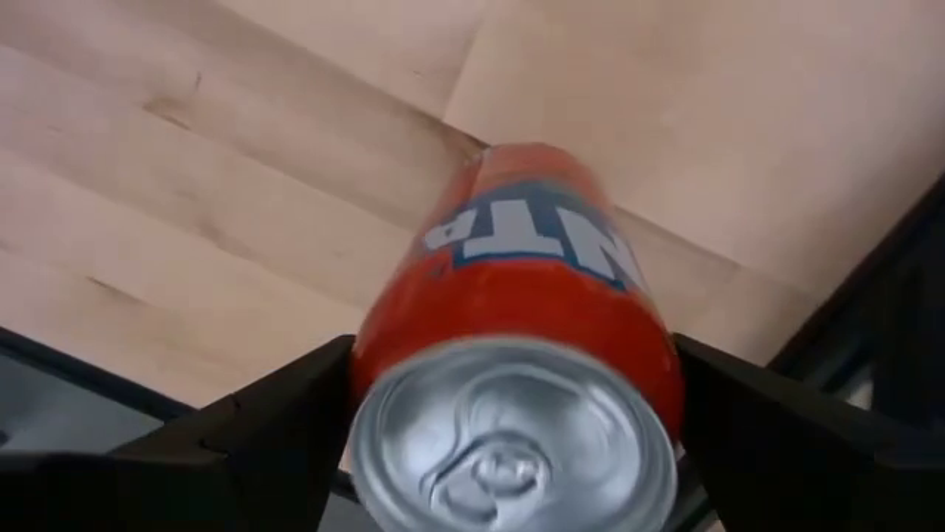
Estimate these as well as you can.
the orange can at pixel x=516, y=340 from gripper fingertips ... 34 millimetres.
